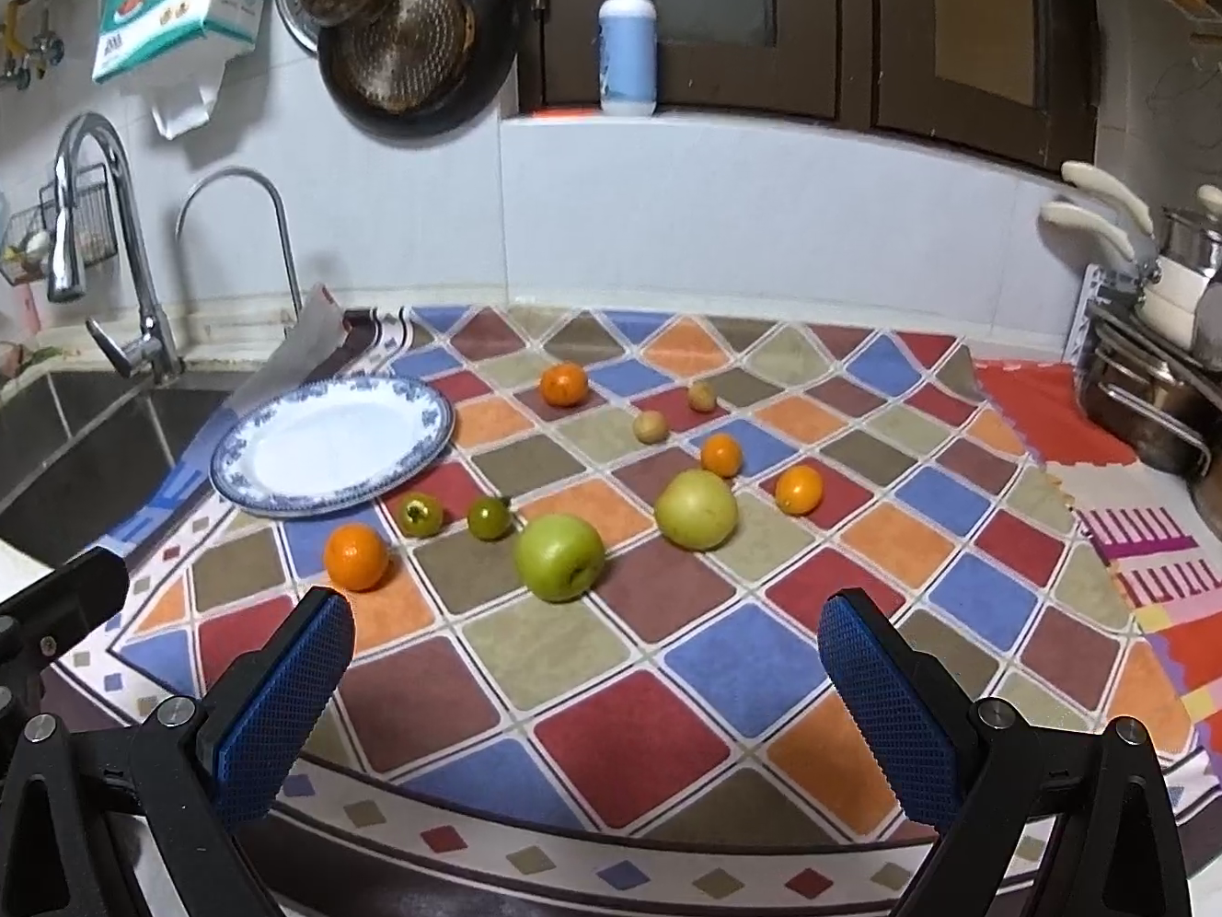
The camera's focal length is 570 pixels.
Which of the two gets the smaller horizontal pixel coordinate, the orange at column 355, row 554 or the apple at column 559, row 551?
The orange
Drawing a vertical line through the orange at column 355, row 554, how many of the apple and the orange at column 355, row 554 lie strictly to its left in the picture: one or none?
None
Counting pixel columns from the left edge, does the plate at column 319, row 450 come before the middle column?
Yes
If the image were mistakenly rotated a full 360 degrees, which side of centre would the plate at column 319, row 450 land on, right or left?
Left
